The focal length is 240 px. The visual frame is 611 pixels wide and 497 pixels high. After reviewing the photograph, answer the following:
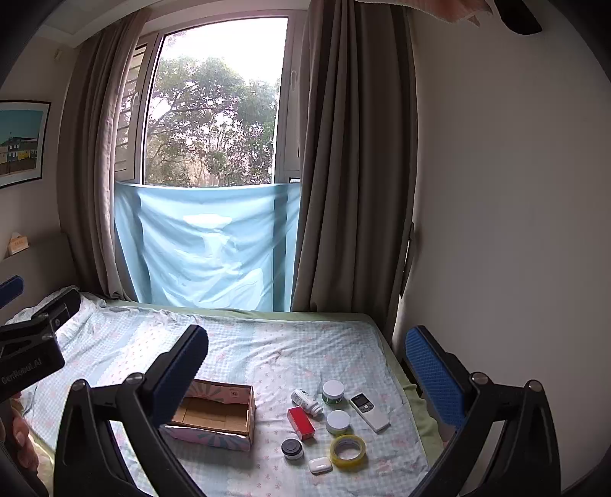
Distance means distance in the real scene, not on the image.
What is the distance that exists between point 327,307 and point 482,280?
2.424 feet

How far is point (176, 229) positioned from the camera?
115.0 centimetres

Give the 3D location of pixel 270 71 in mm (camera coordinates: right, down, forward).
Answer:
(-170, -892, 842)

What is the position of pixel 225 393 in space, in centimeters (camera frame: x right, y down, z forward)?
(-25.4, 41.5, 62.0)

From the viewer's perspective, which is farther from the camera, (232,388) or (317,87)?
(317,87)

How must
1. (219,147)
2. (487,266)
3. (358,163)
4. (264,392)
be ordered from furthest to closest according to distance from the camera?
(219,147)
(358,163)
(264,392)
(487,266)

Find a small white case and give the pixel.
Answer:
(320, 465)

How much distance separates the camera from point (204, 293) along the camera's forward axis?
50.76 inches

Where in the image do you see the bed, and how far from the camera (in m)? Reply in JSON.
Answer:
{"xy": [267, 351], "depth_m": 0.893}

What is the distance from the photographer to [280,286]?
126.6 centimetres

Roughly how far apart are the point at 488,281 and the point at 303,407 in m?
0.673

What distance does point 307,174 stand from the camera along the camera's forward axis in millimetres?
876

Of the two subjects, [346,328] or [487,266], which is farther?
[346,328]

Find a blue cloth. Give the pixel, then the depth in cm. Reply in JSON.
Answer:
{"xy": [208, 244], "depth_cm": 119.4}

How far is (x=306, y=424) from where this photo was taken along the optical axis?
0.540 meters

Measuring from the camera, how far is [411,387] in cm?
69.2

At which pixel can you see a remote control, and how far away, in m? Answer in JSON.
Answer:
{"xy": [368, 411], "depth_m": 0.614}

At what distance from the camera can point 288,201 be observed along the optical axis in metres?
1.093

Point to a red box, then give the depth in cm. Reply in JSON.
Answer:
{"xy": [301, 422], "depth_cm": 54.8}

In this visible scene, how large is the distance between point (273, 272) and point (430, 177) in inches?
34.96

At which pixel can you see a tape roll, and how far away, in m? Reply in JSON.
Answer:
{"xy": [347, 450], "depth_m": 0.491}

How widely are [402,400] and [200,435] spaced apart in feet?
2.078

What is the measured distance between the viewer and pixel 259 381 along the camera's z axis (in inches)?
29.18
